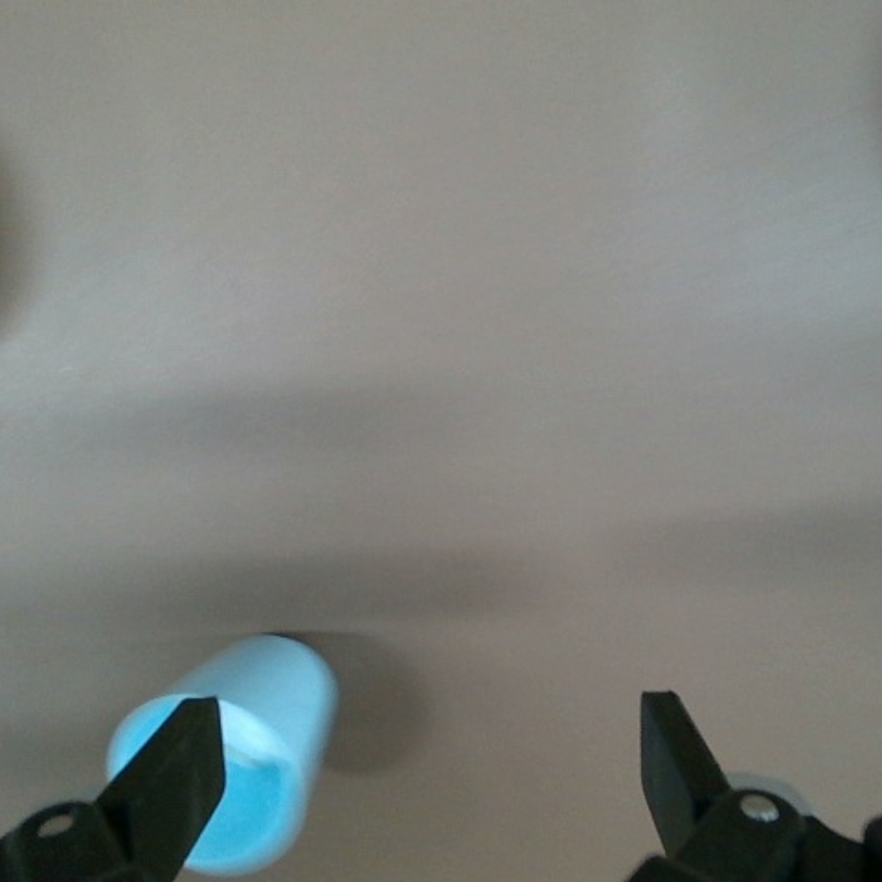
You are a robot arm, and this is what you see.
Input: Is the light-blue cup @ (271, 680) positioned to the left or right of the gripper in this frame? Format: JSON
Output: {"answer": "left"}
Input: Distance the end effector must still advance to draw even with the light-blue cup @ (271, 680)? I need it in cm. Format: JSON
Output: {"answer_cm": 14.8}
